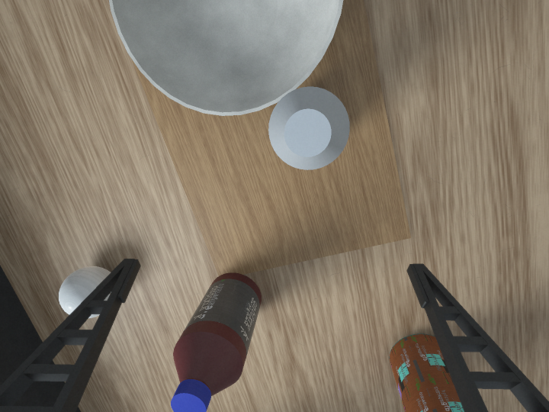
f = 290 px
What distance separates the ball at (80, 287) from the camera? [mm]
In this image, the depth of the ball at (80, 287) is roughly 346 millimetres.
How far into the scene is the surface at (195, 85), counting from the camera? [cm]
The camera is separated from the surface at (195, 85) by 28.7 centimetres.
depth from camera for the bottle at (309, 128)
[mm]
The bottle at (309, 128) is at a depth of 187 millimetres.
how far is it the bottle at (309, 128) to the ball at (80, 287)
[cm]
The 3D distance between the bottle at (309, 128) and the ball at (80, 287) comes to 32.9 centimetres.
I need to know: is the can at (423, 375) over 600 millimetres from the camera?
no
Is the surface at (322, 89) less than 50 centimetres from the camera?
yes
